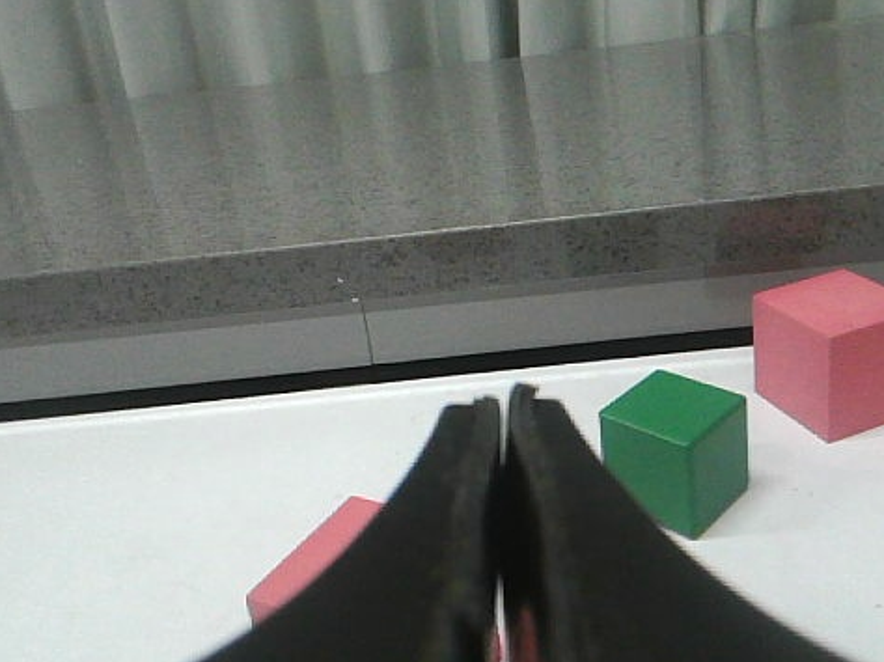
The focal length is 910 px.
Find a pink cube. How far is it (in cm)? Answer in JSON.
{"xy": [838, 336], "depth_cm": 43.8}
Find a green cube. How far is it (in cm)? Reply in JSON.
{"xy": [672, 431], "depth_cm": 39.7}
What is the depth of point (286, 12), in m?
1.158
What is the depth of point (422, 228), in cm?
54.2
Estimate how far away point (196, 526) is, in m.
0.455
